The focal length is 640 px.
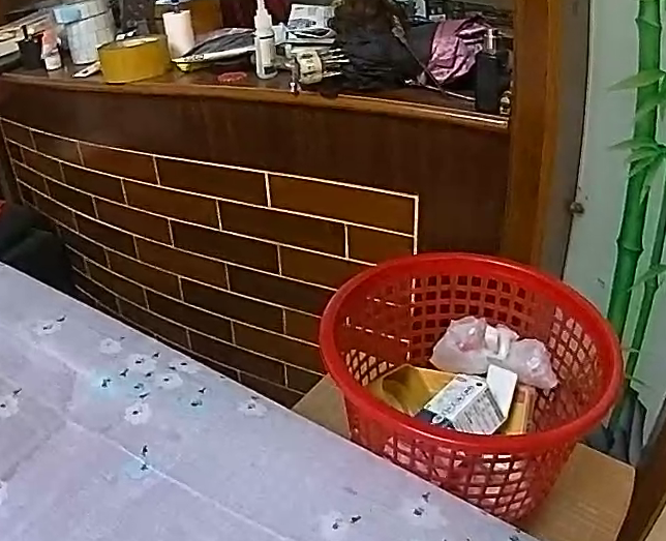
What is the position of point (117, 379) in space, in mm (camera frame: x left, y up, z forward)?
(152, -76, 426)

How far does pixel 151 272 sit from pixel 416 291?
0.665 meters

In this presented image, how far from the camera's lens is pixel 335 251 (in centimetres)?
83.8

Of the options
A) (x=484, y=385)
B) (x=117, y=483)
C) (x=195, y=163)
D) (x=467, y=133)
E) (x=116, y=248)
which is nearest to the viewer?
(x=117, y=483)

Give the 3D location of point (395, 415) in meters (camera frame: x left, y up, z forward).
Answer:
(-0.036, -0.078, 0.346)

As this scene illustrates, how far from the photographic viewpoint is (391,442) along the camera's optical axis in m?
0.365

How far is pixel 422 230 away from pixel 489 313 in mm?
271

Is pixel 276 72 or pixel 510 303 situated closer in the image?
pixel 510 303

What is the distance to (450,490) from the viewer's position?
36.7 centimetres

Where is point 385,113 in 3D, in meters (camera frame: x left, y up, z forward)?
(-0.064, 0.176, 0.704)

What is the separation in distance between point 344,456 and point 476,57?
44.8cm

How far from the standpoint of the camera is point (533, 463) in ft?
1.178

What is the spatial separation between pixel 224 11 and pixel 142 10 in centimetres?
19.4

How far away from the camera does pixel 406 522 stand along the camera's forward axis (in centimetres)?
32.7

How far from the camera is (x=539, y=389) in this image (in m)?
0.464

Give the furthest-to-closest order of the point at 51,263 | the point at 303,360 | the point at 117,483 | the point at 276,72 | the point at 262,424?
1. the point at 51,263
2. the point at 303,360
3. the point at 276,72
4. the point at 262,424
5. the point at 117,483

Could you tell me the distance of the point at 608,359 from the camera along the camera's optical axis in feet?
1.301

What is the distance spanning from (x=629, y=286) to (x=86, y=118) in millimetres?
846

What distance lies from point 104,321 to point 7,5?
1.147 m

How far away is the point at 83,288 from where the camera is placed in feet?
4.105

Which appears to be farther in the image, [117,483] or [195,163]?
[195,163]

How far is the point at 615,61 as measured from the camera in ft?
2.187

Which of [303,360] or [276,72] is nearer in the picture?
[276,72]
